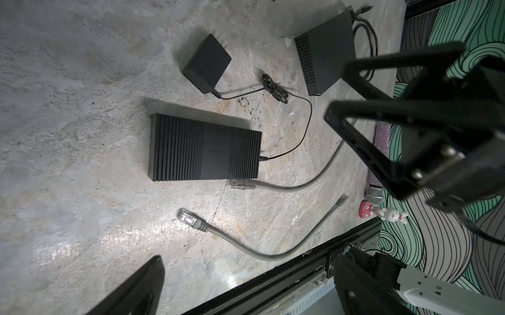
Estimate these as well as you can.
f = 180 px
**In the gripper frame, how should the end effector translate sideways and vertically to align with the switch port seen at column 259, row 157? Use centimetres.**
1.9 cm right and 2.4 cm down.

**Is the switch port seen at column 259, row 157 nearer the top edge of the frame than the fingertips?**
Yes.

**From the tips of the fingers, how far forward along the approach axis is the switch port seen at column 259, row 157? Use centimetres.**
17.5 cm.

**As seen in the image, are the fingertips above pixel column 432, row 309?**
Yes.

